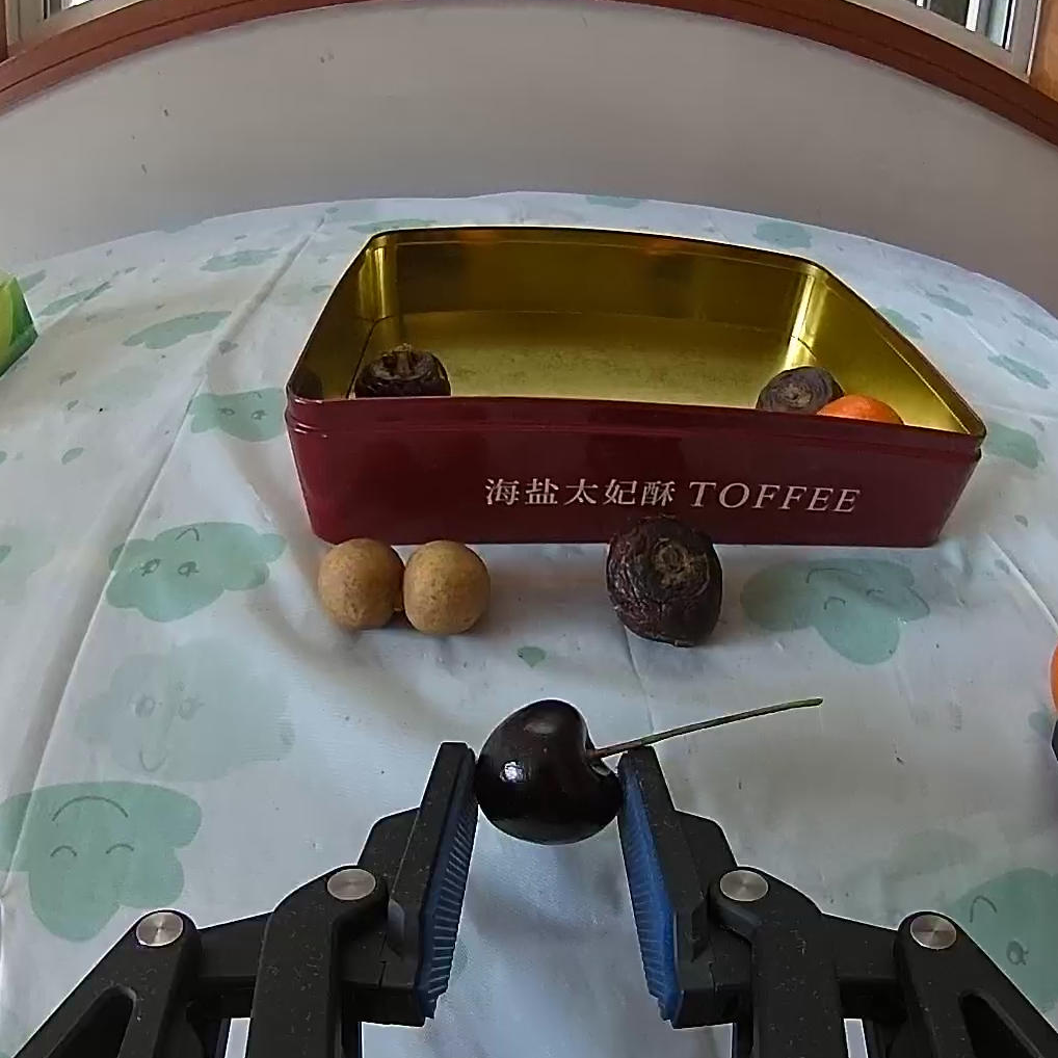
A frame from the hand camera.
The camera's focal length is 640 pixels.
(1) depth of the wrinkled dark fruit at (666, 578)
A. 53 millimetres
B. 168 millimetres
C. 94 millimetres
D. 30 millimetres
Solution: B
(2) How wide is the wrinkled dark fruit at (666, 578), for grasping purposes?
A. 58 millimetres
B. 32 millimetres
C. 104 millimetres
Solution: B
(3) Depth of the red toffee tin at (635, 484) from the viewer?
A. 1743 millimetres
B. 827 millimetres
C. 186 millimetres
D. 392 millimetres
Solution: C
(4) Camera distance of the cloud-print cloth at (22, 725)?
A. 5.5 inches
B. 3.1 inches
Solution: A
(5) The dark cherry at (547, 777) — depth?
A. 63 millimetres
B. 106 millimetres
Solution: B
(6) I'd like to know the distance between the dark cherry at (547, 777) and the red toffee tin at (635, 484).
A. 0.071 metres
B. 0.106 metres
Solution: B
